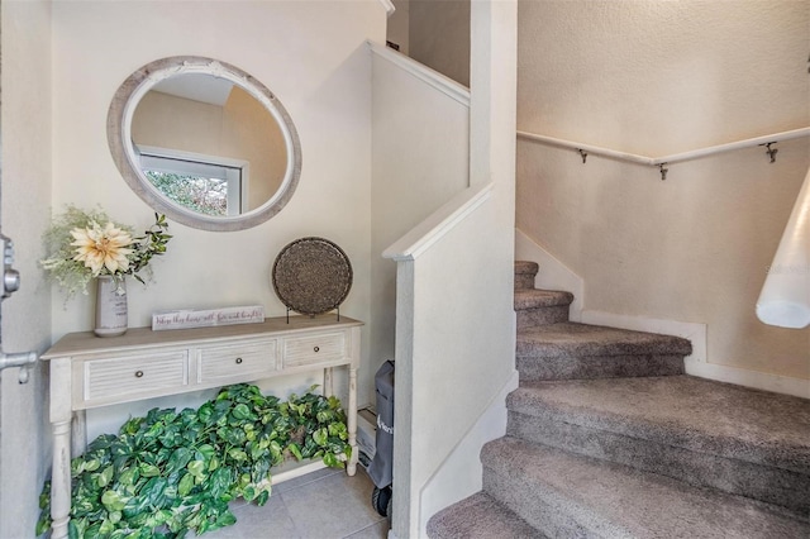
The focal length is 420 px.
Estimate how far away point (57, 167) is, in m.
1.48
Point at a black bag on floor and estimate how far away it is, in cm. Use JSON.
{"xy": [384, 440], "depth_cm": 147.5}
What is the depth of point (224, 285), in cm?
177.3
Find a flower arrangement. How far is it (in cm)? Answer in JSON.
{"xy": [99, 248], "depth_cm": 134.1}
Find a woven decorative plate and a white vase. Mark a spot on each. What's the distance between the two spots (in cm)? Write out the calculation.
Woven decorative plate: pixel (311, 276), depth ≈ 179.7 cm
White vase: pixel (110, 306), depth ≈ 143.6 cm
Difference in the image plane ≈ 61.7 cm
Depth difference = 179.7 - 143.6 = 36.1 cm
Total distance = √(difference in the image plane² + depth difference²) = √(61.7² + 36.1²) = 71.5 cm
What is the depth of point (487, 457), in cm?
139.0
